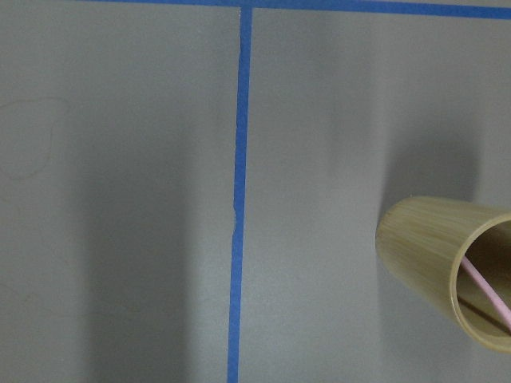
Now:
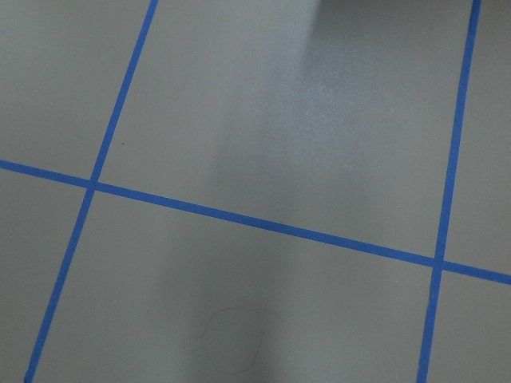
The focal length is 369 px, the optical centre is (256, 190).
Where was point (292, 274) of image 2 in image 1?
[72, 49]
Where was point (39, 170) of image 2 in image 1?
out of view
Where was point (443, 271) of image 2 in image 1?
[254, 9]
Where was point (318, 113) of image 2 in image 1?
out of view
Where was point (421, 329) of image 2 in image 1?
[234, 83]
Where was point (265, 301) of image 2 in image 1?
[46, 88]
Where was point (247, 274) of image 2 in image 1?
[18, 59]
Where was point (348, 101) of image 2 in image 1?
out of view
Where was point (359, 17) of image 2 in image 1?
out of view
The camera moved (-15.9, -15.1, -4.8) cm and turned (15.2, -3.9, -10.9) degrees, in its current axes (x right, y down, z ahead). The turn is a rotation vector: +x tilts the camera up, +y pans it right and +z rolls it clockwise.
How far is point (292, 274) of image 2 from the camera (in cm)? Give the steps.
Match in image 1: (72, 49)
Lens distortion: small
Corrected for the turn = (72, 49) rotated by (-15.2, 3.9, 10.9) degrees = (132, 129)
Parallax in x = 132 - 292 = -160 px
Pixels from centre = 132 - 256 = -124 px
Depth = (focal length * move right - pixels from centre * move ahead) / parallax = (369 * (-15.9) - (-124) * (-4.8)) / (-160) = (-5867.1 - 595.2) / (-160) = -6462.3 / (-160) = 40.4 cm
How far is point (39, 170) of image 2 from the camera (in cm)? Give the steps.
Match in image 1: out of view, so can't triangulate
Depth ≈ 44.1 cm
